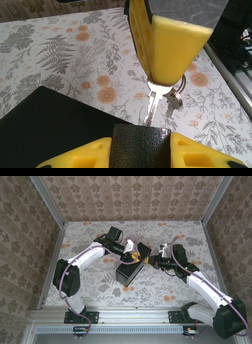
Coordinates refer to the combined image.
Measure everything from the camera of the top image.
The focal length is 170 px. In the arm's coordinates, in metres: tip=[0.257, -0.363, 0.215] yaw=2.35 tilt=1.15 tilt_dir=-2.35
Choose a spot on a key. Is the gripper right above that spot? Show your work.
Key: pixel (153, 101)
Where the gripper would land: (138, 144)
Error right in the image: about 0.010 m
Error up in the image: about 0.021 m
Image right, in the arm's axes = (cos(yaw), sin(yaw)) = (cos(2.35), sin(2.35)) = (-0.703, 0.711)
Image up, in the arm's axes = (-sin(yaw), cos(yaw)) = (-0.711, -0.703)
Move = error right * image right + error up * image up = 0.010 * (-0.703, 0.711) + 0.021 * (-0.711, -0.703) = (-0.022, -0.008) m
Goal = tip + move = (0.257, -0.363) + (-0.022, -0.008) = (0.235, -0.371) m
Distance to move = sqrt((-0.022)^2 + (-0.008)^2) = 0.023 m
Lined up (within 0.02 m)? 0.023 >= 0.02, so no
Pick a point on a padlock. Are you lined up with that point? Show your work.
Padlock: pixel (140, 152)
Where the gripper would land: (138, 144)
Error right in the image: about 0.002 m
Error up in the image: about -0.006 m
Image right, in the arm's axes = (cos(yaw), sin(yaw)) = (cos(2.35), sin(2.35)) = (-0.703, 0.711)
Image up, in the arm's axes = (-sin(yaw), cos(yaw)) = (-0.711, -0.703)
Move = error right * image right + error up * image up = 0.002 * (-0.703, 0.711) + (-0.006) * (-0.711, -0.703) = (0.003, 0.006) m
Goal = tip + move = (0.257, -0.363) + (0.003, 0.006) = (0.260, -0.357) m
Distance to move = sqrt(0.003^2 + 0.006^2) = 0.007 m
Lined up (within 0.02 m)? 0.007 < 0.02, so yes
